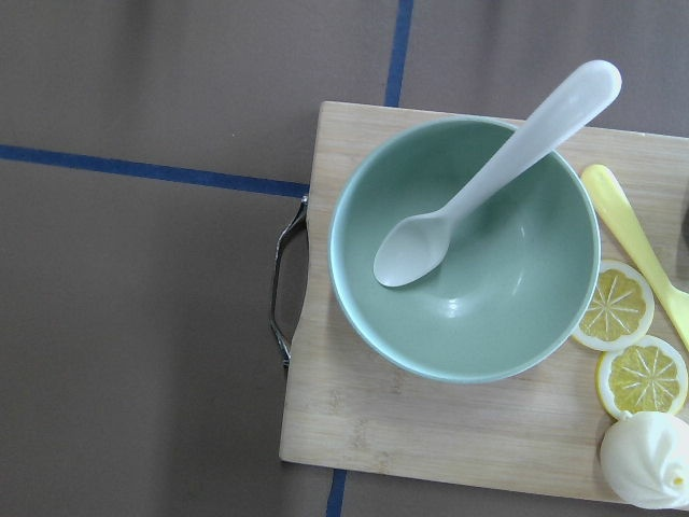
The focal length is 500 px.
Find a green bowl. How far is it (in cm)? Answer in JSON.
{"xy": [463, 292], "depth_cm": 30.3}
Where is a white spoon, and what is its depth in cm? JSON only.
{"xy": [490, 162], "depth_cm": 25.4}
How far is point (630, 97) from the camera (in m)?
0.337
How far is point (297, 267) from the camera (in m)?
0.343
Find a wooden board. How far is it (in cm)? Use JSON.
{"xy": [355, 414], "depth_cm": 32.5}
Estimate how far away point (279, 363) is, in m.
0.343
